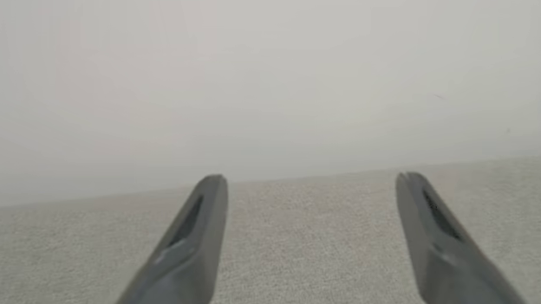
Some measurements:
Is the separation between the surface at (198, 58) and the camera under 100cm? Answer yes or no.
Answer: yes
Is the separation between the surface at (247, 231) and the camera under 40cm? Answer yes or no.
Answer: yes
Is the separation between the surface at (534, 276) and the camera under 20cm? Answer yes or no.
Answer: no
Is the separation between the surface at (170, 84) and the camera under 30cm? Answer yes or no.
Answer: no
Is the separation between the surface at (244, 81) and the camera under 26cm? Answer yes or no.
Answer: no
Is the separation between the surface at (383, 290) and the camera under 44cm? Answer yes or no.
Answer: yes
